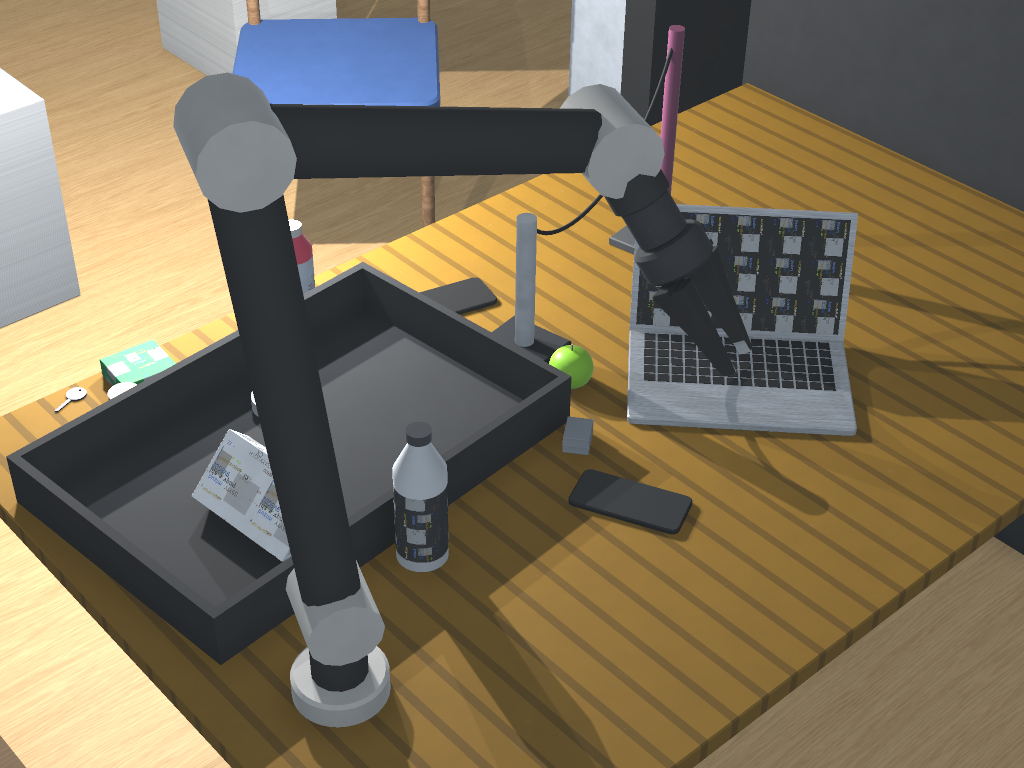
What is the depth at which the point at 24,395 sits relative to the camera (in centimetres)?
321.1

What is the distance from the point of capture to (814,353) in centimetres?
223.4

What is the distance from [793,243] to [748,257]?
6.5cm

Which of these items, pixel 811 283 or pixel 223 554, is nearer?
pixel 223 554

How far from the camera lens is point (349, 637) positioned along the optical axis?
64.42 inches

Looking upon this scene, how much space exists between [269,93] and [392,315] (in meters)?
1.16

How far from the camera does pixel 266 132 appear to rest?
126.2 centimetres

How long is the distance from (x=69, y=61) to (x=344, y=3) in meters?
0.83

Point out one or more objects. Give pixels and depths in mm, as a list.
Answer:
- laptop (780, 320): 2255 mm
- key (73, 396): 2153 mm

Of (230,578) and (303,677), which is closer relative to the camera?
(303,677)

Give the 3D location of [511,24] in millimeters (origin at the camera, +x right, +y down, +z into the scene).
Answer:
(-1, -1051, 4622)

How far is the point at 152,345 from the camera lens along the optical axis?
86.76 inches

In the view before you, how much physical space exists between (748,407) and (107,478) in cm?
85.0

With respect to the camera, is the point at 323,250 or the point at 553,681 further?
the point at 323,250

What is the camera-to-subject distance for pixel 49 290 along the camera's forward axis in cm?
342.9

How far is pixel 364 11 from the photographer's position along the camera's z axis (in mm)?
4680

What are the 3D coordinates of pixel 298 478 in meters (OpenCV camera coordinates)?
(-0.203, 0.090, 1.506)

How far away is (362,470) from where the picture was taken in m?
2.04
